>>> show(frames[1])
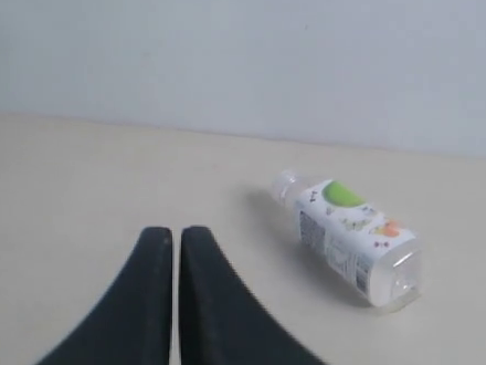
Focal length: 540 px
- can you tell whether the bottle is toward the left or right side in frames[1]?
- Right
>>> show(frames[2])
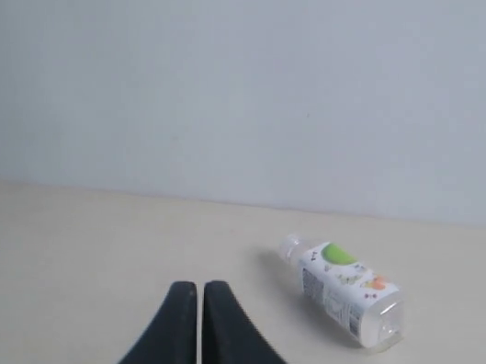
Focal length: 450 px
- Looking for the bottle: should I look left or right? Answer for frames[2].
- Right
